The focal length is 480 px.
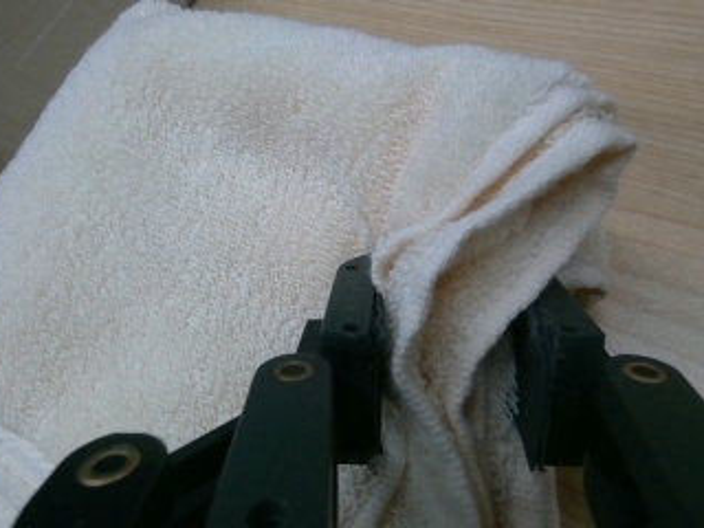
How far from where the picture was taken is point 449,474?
7.7cm

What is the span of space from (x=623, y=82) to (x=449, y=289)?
0.096 m

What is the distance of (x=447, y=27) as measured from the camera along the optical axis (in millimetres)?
168

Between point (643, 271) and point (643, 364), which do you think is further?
point (643, 271)

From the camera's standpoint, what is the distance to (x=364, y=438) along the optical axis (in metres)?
0.077

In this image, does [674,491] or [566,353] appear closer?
[674,491]

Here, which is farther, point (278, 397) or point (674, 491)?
point (278, 397)

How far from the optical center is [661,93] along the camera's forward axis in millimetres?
123

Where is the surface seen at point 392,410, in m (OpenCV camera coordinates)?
(0.007, 0.025, 0.082)

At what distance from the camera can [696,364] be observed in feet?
0.312

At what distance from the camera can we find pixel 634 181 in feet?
0.383

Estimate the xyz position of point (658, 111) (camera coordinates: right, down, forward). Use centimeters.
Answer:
(8.3, -4.1, 12.1)

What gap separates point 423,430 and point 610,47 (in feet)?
0.417

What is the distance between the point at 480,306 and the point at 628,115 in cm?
8.6

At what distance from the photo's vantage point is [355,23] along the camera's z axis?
0.629 ft

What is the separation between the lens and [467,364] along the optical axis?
3.07 inches

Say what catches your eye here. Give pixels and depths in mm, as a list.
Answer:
- towel (449, 320): 80 mm
